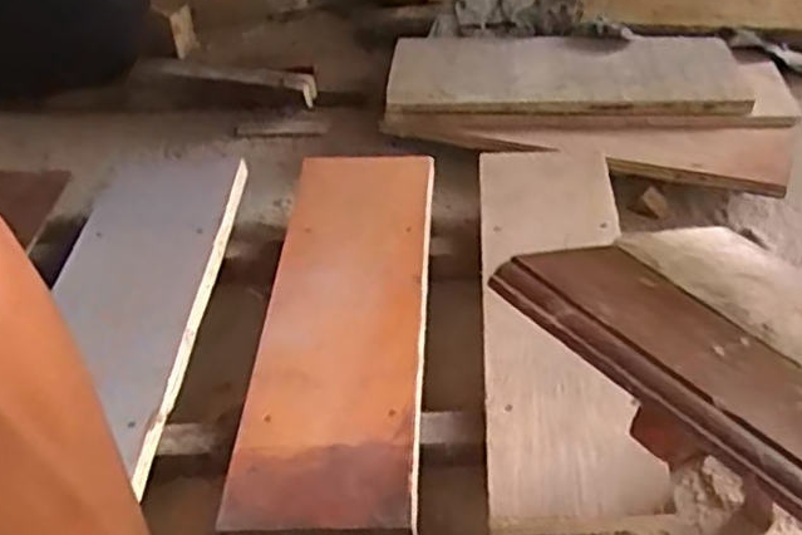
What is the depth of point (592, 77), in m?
0.790
